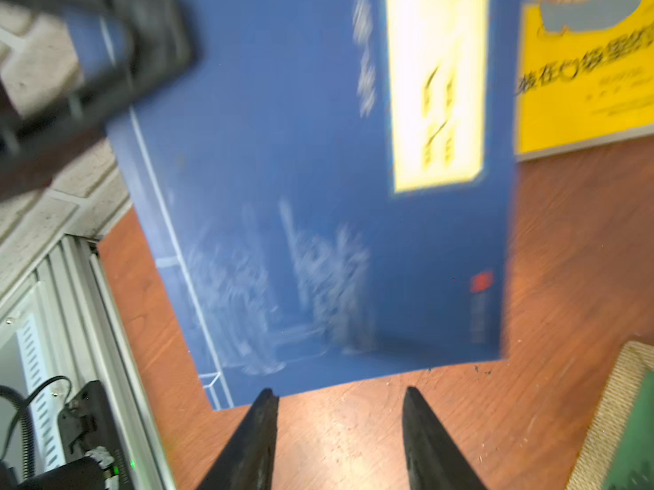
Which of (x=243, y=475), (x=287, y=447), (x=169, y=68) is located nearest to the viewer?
(x=243, y=475)

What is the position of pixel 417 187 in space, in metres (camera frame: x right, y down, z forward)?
(0.031, -0.018, 0.101)

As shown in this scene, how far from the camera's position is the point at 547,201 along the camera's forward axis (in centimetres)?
22.3

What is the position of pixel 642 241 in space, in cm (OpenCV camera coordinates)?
(22.1, -0.2, 19.5)

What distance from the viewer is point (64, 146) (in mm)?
98

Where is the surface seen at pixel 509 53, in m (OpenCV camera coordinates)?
(0.054, -0.053, 0.084)

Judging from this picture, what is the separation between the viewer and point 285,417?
0.282 meters

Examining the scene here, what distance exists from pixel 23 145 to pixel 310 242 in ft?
0.286

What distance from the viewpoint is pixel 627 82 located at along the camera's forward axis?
0.674 feet

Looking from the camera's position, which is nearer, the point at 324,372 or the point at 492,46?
the point at 492,46

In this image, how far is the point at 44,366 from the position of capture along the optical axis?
0.430m

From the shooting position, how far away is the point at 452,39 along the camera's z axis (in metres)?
0.085

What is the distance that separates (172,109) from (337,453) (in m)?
0.266

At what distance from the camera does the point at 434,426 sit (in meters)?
0.074

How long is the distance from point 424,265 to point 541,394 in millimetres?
174

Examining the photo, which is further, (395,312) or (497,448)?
(497,448)

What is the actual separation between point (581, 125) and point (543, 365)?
0.171 metres

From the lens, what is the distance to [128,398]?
0.365 meters

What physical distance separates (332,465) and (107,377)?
0.290m

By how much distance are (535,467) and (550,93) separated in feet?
0.852

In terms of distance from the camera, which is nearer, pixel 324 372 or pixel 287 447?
pixel 324 372

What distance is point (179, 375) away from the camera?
34.3 centimetres

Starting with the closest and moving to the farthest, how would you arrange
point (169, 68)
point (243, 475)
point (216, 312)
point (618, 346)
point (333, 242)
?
point (243, 475) < point (169, 68) < point (333, 242) < point (216, 312) < point (618, 346)
